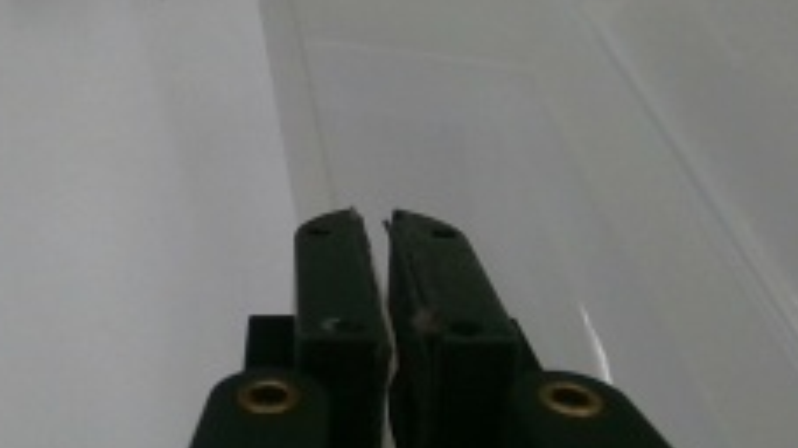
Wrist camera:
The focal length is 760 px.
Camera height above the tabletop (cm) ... 17
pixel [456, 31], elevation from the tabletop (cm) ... 4
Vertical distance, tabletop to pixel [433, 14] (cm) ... 4
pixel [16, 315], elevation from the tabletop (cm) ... 0
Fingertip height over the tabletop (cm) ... 7
